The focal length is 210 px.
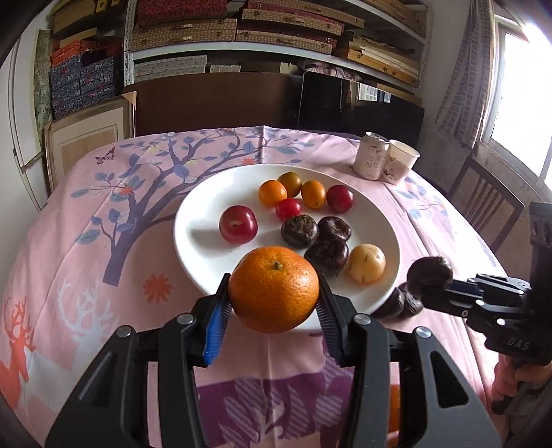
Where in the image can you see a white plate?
(203,248)

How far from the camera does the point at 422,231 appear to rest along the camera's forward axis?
29.6 cm

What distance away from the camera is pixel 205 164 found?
1.208 feet

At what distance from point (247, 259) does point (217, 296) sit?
0.076 feet

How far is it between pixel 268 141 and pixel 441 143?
4.601 feet

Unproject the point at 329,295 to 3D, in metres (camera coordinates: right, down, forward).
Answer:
(0.027, 0.033, 0.095)

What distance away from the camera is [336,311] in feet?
0.272

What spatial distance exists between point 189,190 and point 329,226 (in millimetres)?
205

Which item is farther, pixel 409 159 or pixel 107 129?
pixel 107 129

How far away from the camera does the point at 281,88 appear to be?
936 mm

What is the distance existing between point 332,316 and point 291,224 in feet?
0.494

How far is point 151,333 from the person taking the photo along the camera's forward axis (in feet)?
0.233

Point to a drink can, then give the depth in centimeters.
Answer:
(371, 156), 37.1 centimeters

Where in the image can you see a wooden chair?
[489,203]

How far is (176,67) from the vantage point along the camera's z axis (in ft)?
2.503

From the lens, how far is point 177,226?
19.5 centimetres

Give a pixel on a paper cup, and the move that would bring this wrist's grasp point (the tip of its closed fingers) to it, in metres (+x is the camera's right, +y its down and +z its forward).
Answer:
(400, 161), offset (0.261, -0.168, 0.232)

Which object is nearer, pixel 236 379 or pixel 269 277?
pixel 269 277

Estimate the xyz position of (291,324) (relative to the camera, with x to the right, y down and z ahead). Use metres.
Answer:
(0.008, 0.045, 0.090)

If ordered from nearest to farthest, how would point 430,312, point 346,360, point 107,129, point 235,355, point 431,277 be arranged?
point 346,360
point 431,277
point 235,355
point 430,312
point 107,129

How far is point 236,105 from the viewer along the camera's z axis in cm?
94.2
